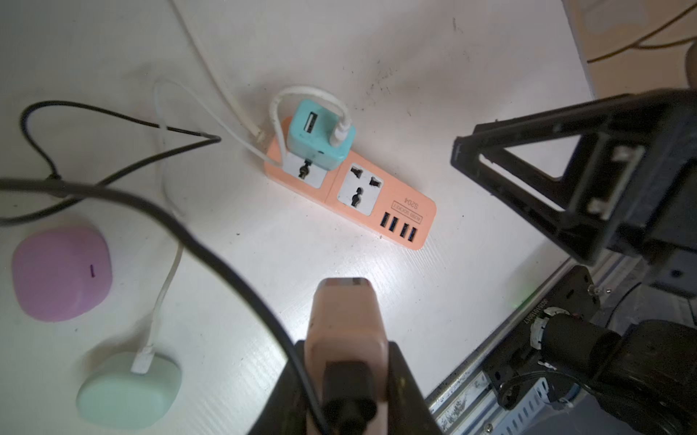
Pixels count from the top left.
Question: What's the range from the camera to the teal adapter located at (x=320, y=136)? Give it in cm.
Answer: 15.4 cm

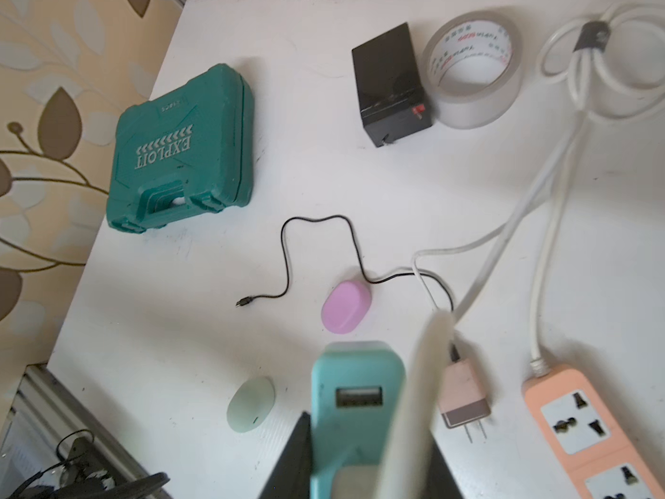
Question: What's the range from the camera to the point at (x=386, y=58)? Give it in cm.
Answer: 34.7 cm

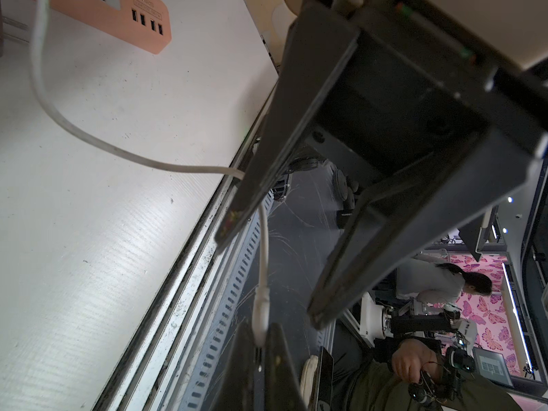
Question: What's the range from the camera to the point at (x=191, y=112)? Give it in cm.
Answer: 33.6 cm

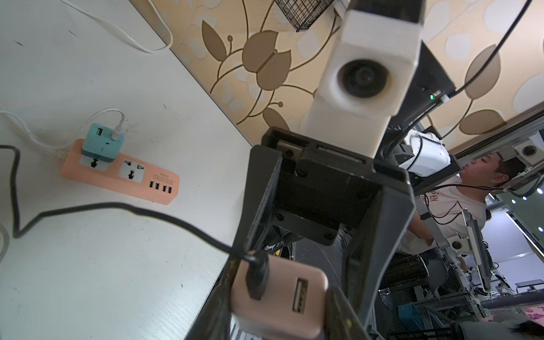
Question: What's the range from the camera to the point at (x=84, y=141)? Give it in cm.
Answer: 31.9 cm

